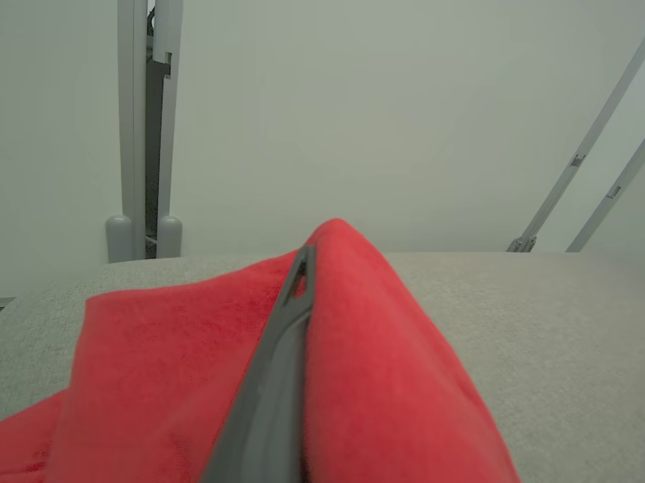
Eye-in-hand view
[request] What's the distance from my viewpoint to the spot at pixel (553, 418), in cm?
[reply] 23.6 cm
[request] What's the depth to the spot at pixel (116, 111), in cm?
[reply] 45.5 cm
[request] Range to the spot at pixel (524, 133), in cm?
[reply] 79.2 cm
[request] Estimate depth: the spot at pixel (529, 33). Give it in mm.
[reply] 621 mm
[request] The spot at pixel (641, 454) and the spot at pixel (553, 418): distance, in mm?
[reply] 70 mm
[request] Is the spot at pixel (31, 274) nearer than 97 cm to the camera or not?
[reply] yes
